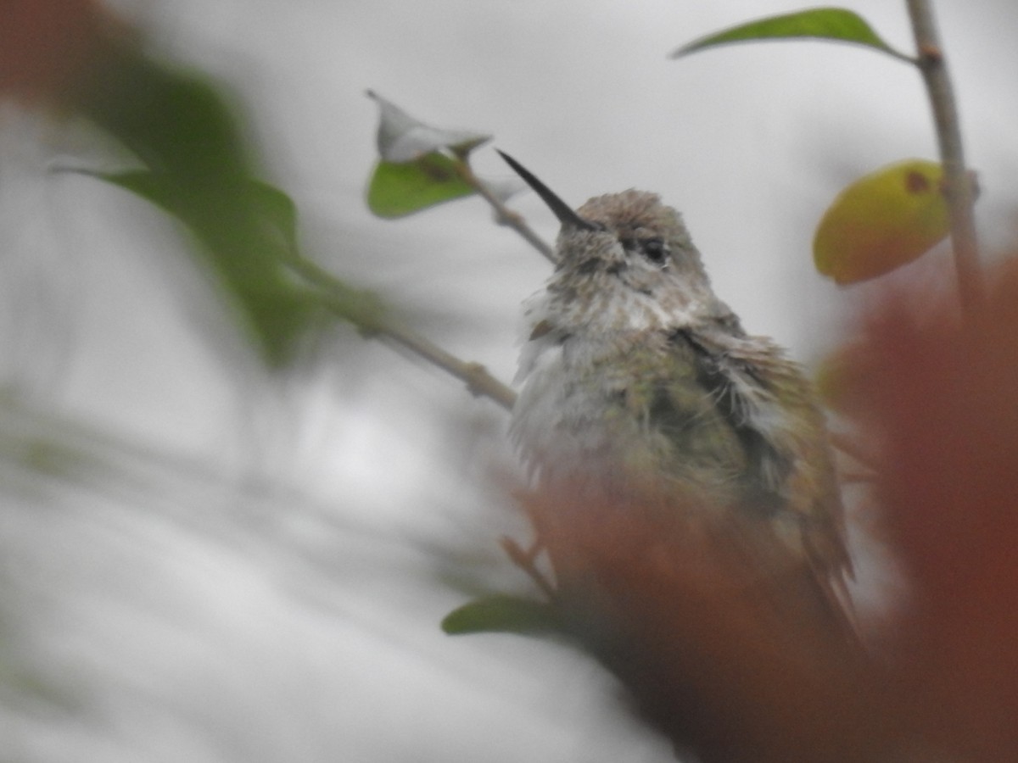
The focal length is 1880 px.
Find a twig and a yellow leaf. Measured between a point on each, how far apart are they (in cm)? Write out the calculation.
Twig: pixel (397, 331), depth ≈ 22.4 cm
Yellow leaf: pixel (882, 222), depth ≈ 29.6 cm
Offset across the image ≈ 7.5 cm
Depth offset = 29.6 − 22.4 = 7.2 cm
Straight-line distance = √(offset across the image² + depth offset²) = √(7.5² + 7.2²) = 10.4 cm
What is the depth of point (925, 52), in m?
0.311
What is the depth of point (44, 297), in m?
0.222
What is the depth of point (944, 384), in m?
0.169
